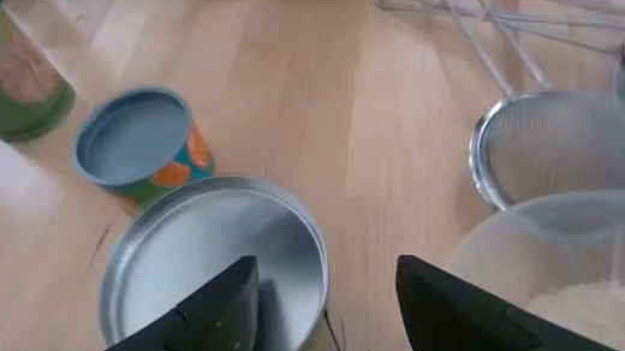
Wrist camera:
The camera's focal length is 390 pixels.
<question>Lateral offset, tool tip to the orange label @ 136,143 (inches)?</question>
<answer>left 4 inches</answer>
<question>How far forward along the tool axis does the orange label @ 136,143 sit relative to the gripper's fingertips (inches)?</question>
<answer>4 inches</answer>
